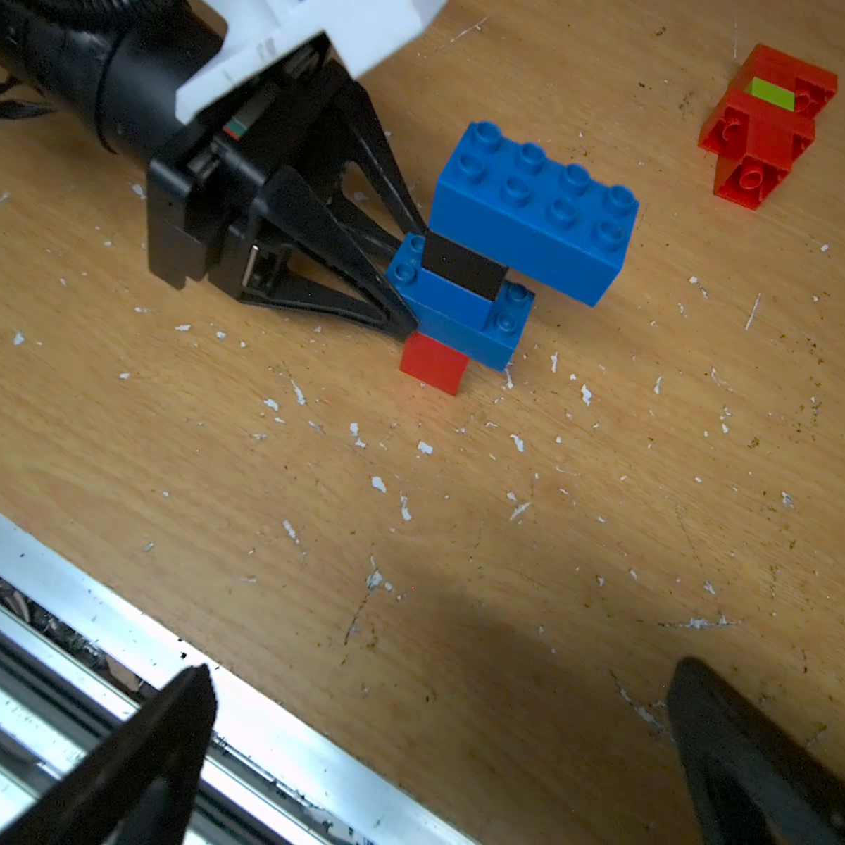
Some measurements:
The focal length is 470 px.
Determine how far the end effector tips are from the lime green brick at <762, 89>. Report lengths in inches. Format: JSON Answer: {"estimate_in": 16.4}
